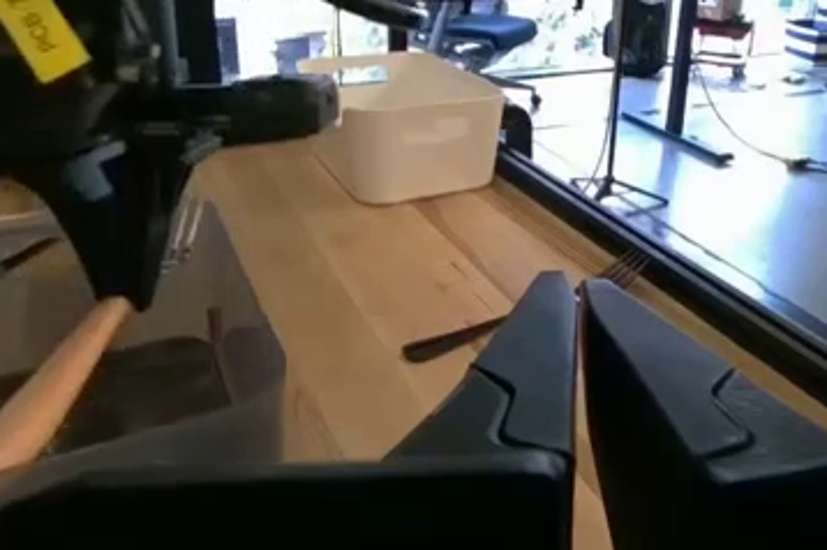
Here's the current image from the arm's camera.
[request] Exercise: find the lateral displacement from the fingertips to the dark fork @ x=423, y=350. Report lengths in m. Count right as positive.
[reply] -0.066
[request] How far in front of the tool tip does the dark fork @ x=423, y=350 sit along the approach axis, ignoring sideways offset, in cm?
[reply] 26.1
